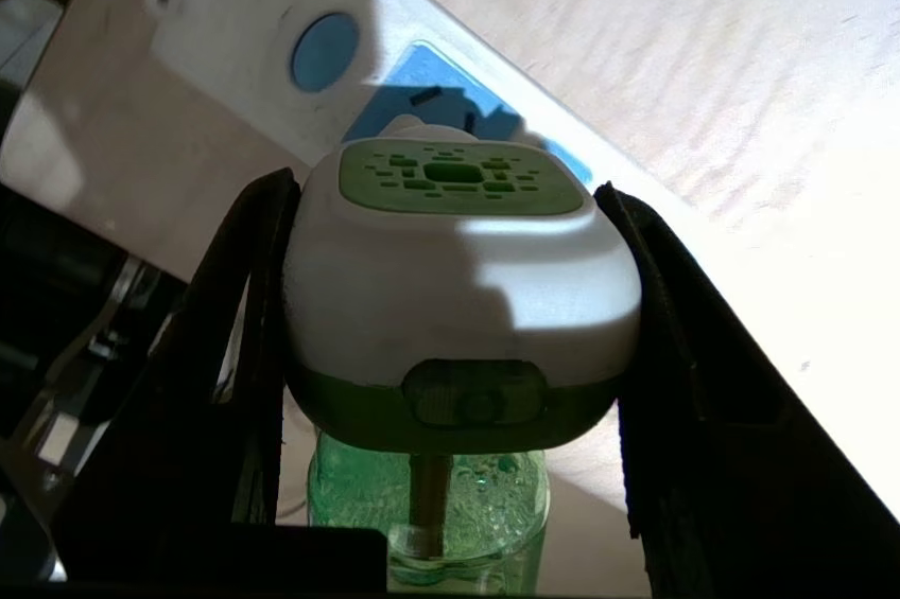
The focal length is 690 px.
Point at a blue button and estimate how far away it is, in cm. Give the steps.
Pixel: (327, 43)
Opposite edges: (303, 89), (346, 13)
Size in the image = √((346 − 303)² + (89 − 13)²) = 87 px
Physical size ≈ 2.5 cm
Distance from the camera = focal length × physical size / size in the image = 690 × 2.5 / 87 = 19.8 cm
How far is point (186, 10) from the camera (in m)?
0.191
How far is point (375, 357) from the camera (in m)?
0.080
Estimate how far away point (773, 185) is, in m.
0.222
